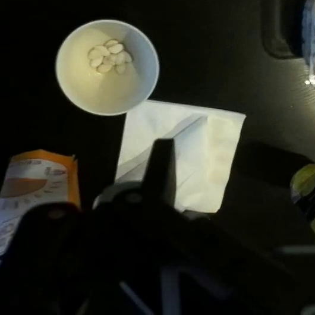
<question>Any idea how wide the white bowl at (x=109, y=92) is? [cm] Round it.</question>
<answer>12</answer>
